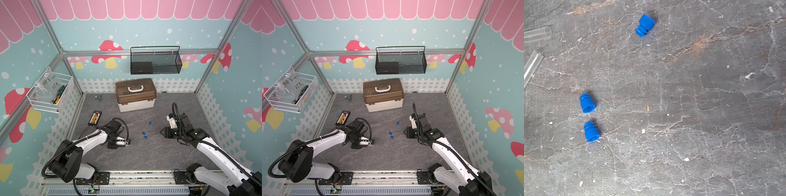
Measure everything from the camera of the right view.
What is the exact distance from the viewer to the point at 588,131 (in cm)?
24.9

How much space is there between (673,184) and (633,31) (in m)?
0.17

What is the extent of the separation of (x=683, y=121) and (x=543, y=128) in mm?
191

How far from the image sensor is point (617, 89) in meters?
0.26

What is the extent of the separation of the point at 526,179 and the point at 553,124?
0.284 ft

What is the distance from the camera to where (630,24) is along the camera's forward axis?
274mm

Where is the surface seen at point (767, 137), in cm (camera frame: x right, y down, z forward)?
(9.7, 3.5, 22.0)

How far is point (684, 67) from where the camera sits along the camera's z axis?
24.9 centimetres

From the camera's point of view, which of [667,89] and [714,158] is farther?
[667,89]

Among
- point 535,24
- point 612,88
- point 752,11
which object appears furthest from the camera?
point 535,24

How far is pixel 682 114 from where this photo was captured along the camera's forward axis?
0.24 meters

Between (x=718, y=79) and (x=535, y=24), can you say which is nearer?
(x=718, y=79)

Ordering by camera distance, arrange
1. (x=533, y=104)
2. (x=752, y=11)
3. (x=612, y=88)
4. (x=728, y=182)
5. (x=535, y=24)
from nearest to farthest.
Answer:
(x=728, y=182)
(x=752, y=11)
(x=612, y=88)
(x=533, y=104)
(x=535, y=24)

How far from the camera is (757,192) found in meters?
0.21

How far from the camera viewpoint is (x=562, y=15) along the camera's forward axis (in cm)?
30.3

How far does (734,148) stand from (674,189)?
6.9 centimetres

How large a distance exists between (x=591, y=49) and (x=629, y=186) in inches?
6.64

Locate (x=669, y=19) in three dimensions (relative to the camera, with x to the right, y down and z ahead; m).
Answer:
(0.013, -0.080, 0.262)

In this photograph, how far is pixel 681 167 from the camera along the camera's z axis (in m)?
0.23

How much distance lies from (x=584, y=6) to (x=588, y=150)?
0.595 feet

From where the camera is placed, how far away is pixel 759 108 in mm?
226

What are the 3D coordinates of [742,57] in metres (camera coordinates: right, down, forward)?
(0.080, -0.035, 0.237)

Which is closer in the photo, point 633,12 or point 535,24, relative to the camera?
point 633,12
